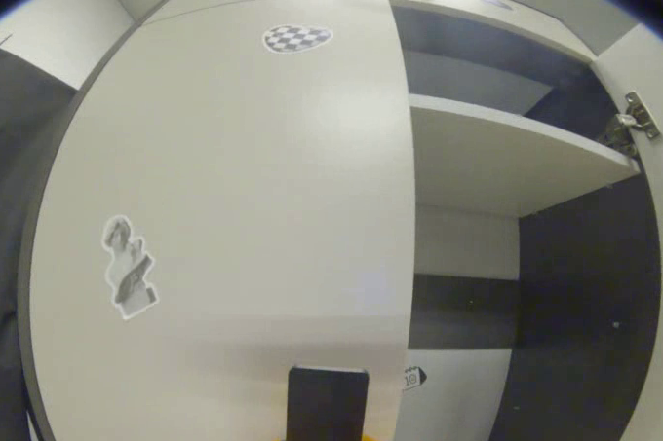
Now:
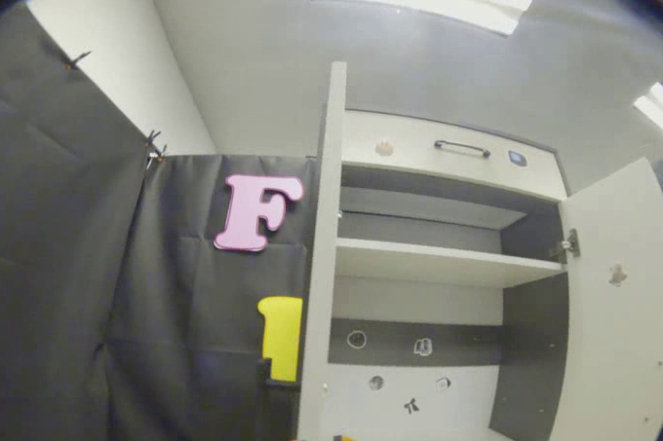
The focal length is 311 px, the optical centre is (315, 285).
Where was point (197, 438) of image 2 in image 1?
hidden
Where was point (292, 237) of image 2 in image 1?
hidden
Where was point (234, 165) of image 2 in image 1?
hidden
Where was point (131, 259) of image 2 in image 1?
hidden
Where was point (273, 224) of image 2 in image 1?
hidden
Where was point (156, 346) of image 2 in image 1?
hidden
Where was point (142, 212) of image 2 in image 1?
hidden
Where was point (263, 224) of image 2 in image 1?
hidden
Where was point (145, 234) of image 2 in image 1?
hidden
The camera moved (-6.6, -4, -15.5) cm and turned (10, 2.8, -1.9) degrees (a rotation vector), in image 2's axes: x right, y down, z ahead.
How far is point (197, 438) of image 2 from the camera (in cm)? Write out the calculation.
Same point in image 1: hidden, so can't triangulate
Estimated depth ≈ 70.5 cm
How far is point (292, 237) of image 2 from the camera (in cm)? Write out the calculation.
Same point in image 1: hidden, so can't triangulate
Estimated depth ≈ 93.1 cm
